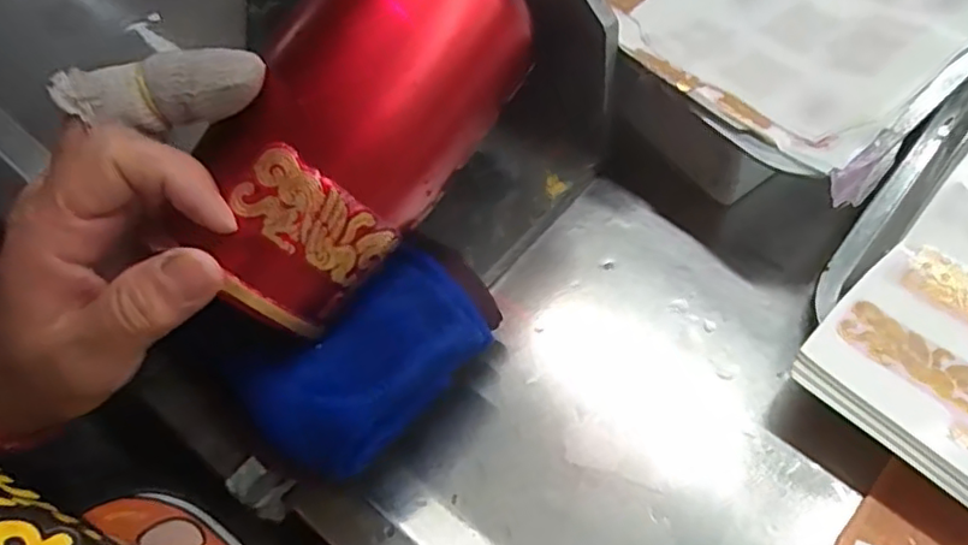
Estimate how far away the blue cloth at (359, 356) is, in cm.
30.9
